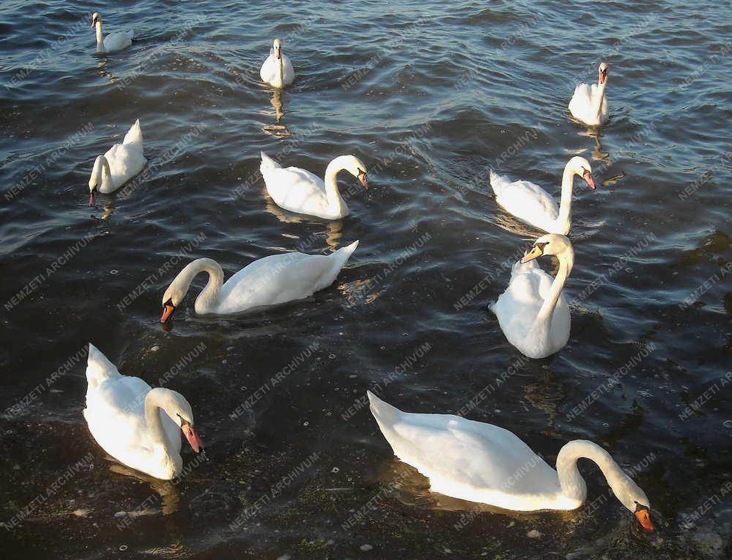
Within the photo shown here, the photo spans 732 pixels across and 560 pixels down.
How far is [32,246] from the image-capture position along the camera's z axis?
1026 centimetres

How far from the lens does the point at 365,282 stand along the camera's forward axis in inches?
387

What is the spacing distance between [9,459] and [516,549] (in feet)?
14.5

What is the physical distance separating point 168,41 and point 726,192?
1182cm

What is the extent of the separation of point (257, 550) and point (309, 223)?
5.87 m

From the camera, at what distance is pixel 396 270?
396 inches

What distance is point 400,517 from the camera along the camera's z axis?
21.4ft

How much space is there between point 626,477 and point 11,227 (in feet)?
27.9

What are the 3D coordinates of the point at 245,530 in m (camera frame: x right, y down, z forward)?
(-0.96, 1.99, 6.32)

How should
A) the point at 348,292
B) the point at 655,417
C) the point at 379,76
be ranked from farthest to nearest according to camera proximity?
1. the point at 379,76
2. the point at 348,292
3. the point at 655,417

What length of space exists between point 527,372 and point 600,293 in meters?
2.01

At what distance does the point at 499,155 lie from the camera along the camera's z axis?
13305 mm

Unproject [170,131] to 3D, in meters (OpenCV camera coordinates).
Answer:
(-3.35, -2.54, 13.61)

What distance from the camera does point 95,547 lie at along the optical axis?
20.2 ft

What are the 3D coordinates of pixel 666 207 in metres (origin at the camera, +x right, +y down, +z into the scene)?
(4.46, -1.08, 11.77)

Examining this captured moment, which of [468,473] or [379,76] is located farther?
[379,76]

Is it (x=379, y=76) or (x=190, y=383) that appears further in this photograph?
(x=379, y=76)

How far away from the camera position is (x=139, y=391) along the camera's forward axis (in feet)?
23.9

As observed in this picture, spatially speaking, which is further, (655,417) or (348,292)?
(348,292)

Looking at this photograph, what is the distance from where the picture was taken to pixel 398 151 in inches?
512

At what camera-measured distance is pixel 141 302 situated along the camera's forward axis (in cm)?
928

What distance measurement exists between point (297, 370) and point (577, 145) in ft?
25.4

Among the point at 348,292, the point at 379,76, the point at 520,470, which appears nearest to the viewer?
the point at 520,470
